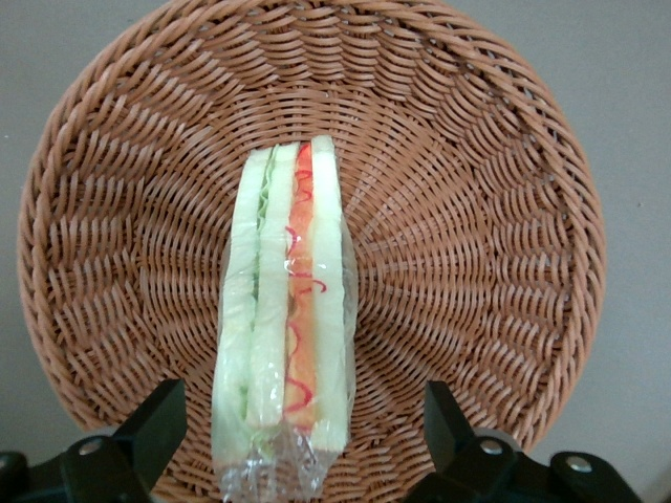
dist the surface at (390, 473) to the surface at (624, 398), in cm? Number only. 17
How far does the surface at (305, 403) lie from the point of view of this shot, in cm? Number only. 14
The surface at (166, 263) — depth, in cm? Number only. 24
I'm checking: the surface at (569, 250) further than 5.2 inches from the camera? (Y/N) Y.
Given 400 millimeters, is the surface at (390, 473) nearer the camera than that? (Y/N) Y.
